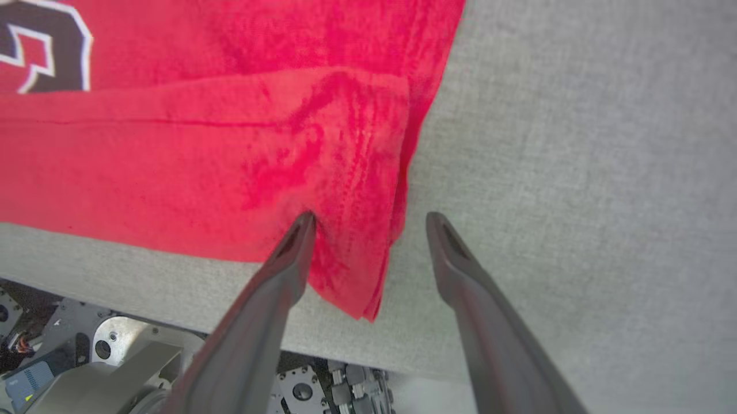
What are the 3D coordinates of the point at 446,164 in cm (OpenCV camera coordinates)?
(3.3, -1.7, 11.6)

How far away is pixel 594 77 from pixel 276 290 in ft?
0.46

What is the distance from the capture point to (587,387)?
0.460 feet

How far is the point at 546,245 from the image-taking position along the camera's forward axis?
0.12 meters

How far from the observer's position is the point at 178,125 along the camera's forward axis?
0.353 feet

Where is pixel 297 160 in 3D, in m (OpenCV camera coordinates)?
(-0.026, -0.017, 0.108)

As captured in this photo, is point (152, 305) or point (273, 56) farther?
point (152, 305)

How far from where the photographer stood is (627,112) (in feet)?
0.36

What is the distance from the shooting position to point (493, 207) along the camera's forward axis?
0.391 ft

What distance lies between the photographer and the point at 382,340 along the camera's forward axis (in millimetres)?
140

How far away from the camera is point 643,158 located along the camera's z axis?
0.11 meters

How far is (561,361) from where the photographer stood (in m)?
0.14

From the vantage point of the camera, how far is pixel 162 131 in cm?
10.9

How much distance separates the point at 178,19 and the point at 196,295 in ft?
0.40

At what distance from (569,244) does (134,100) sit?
0.19 metres

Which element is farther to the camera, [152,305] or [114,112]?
[152,305]

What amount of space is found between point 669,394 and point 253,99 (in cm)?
25.3

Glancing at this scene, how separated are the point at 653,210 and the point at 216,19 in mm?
194

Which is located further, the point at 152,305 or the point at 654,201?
the point at 152,305

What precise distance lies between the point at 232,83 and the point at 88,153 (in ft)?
0.24

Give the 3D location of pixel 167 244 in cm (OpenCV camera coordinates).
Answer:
(-8.9, 1.8, 12.4)
